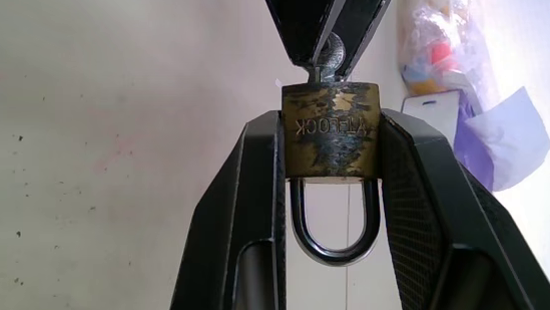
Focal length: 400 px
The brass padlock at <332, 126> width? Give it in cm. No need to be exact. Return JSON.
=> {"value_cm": 2}
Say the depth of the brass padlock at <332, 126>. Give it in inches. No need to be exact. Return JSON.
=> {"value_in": 4}
